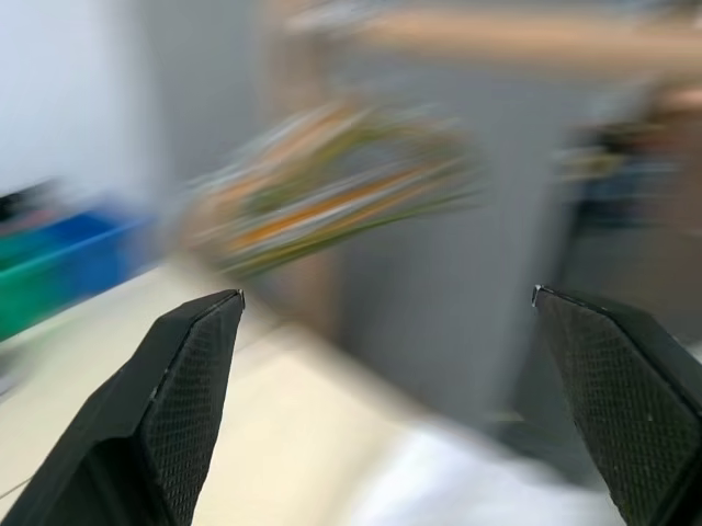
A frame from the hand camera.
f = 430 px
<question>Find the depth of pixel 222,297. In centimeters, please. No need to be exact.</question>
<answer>9 centimeters</answer>
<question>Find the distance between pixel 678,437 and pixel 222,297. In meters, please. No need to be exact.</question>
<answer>0.08 meters</answer>
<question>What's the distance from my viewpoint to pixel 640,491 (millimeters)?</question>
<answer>66 millimeters</answer>
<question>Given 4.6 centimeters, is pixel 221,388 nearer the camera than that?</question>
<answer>no</answer>
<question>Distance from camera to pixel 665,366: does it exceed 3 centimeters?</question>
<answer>yes</answer>
